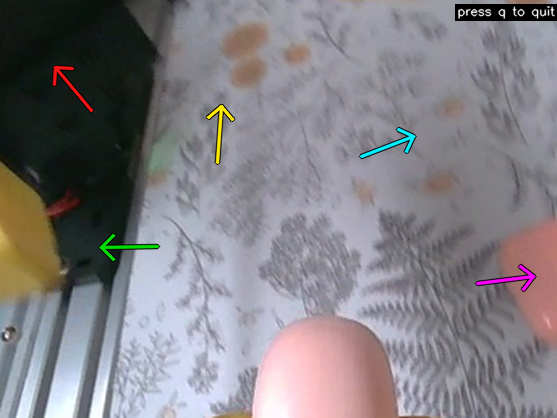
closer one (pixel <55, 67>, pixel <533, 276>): pixel <55, 67>
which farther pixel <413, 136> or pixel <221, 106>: pixel <221, 106>
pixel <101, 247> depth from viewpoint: 40.8 cm
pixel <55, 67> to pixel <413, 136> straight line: 25.9 cm
